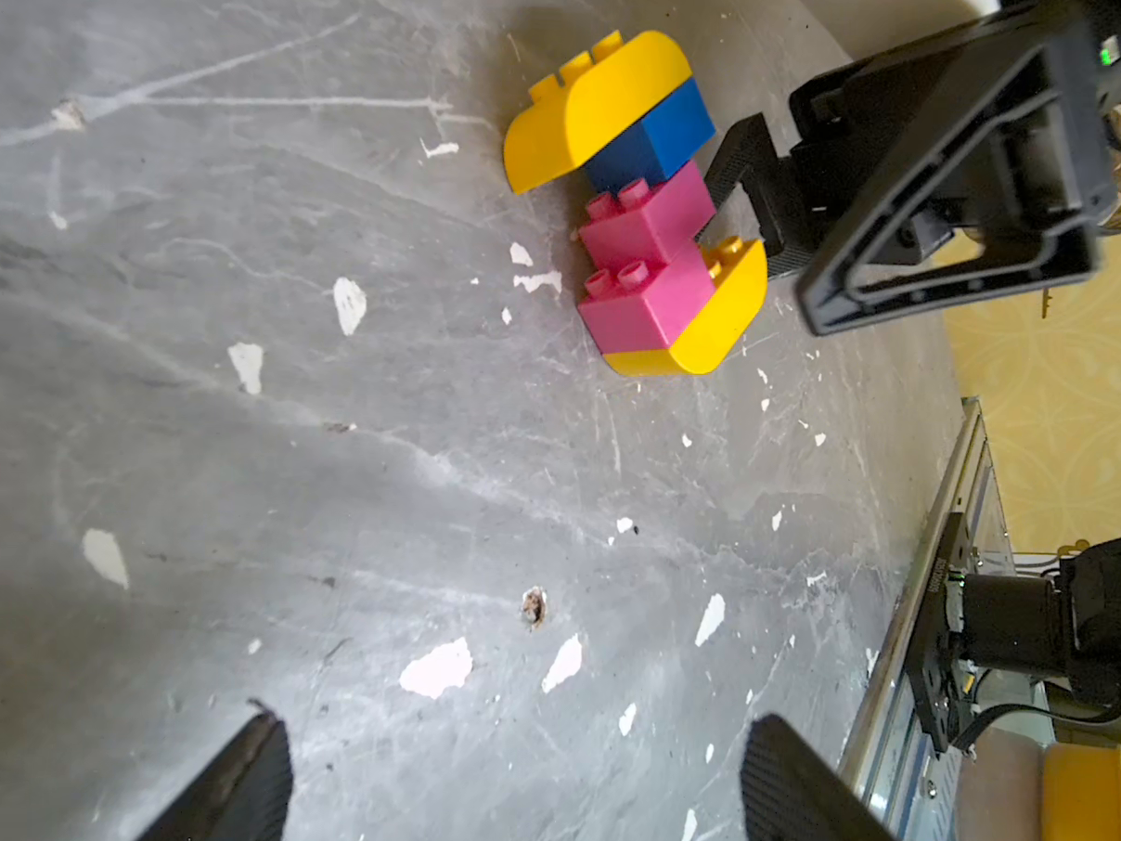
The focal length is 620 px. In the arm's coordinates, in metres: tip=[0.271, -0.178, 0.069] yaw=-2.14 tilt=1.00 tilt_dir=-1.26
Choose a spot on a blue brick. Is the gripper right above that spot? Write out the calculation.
Blue brick: at (653, 148)
Spot straight below the gripper: (319, 693)
Offset right in the image ≈ 0.077 m
Offset up in the image ≈ 0.139 m
Image right, in the arm's axes = (cos(yaw), sin(yaw)) = (cos(-2.14), sin(-2.14)) = (-0.539, -0.842)
Image up, in the arm's axes = (-sin(yaw), cos(yaw)) = (0.842, -0.539)
Move = offset right × image right + offset up × image up = 0.077 × (-0.539, -0.842) + 0.139 × (0.842, -0.539) = (0.076, -0.140) m
Goal = tip + move = (0.271, -0.178) + (0.076, -0.140) = (0.347, -0.318) m
Distance to move = √(0.076² + (-0.140)²) = 0.159 m
Lined up (within 0.02 m)? 0.159 ≥ 0.02, so no
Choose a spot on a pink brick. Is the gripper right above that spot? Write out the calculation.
Pink brick: at (647, 226)
Spot straight below the gripper: (319, 693)
Offset right in the image ≈ 0.080 m
Offset up in the image ≈ 0.119 m
Image right, in the arm's axes = (cos(yaw), sin(yaw)) = (cos(-2.14), sin(-2.14)) = (-0.539, -0.842)
Image up, in the arm's axes = (-sin(yaw), cos(yaw)) = (0.842, -0.539)
Move = offset right × image right + offset up × image up = 0.080 × (-0.539, -0.842) + 0.119 × (0.842, -0.539) = (0.057, -0.132) m
Goal = tip + move = (0.271, -0.178) + (0.057, -0.132) = (0.328, -0.310) m
Distance to move = √(0.057² + (-0.132)²) = 0.144 m
Lined up (within 0.02 m)? 0.144 ≥ 0.02, so no
